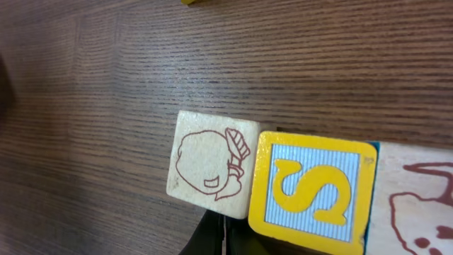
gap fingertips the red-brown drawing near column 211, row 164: 32 millimeters
